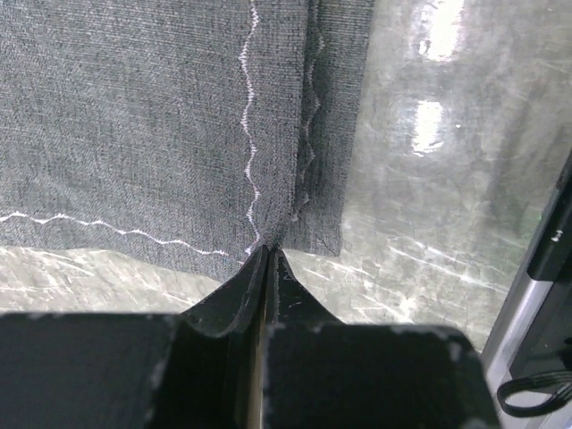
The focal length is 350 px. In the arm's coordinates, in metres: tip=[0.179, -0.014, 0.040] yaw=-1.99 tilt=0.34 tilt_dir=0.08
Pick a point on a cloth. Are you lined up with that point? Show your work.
Cloth: at (179, 117)
Spot straight below the gripper: (283, 221)
Offset right in the picture ≈ -0.048 m
Offset up in the picture ≈ 0.048 m
Picture right, in the arm's axes = (cos(yaw), sin(yaw)) = (cos(-1.99), sin(-1.99)) = (-0.407, -0.913)
Picture up, in the arm's axes = (-sin(yaw), cos(yaw)) = (0.913, -0.407)
Move = offset right × picture right + offset up × picture up = -0.048 × (-0.407, -0.913) + 0.048 × (0.913, -0.407) = (0.063, 0.024) m
New position = tip + move = (0.179, -0.014) + (0.063, 0.024) = (0.242, 0.010) m
Distance to move = √(0.063² + 0.024²) = 0.067 m
Lined up (within 0.02 m)? 0.067 ≥ 0.02, so no
